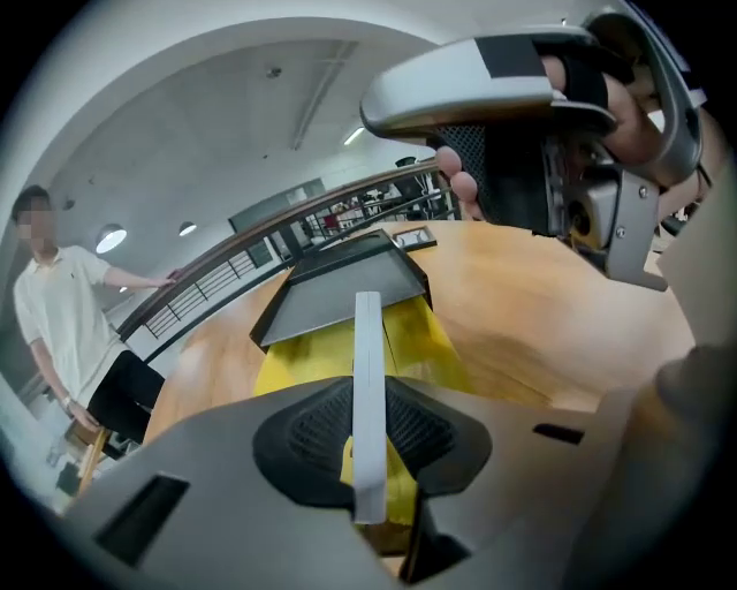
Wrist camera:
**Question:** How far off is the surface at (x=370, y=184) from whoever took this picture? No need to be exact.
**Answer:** 0.9 m

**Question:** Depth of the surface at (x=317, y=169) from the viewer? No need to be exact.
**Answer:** 5.9 m

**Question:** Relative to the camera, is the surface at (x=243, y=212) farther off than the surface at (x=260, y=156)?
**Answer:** Yes

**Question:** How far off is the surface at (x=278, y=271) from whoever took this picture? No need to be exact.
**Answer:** 0.9 m

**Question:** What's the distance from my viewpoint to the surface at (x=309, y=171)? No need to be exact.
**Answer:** 5.8 m

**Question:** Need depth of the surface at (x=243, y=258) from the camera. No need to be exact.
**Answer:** 6.2 m

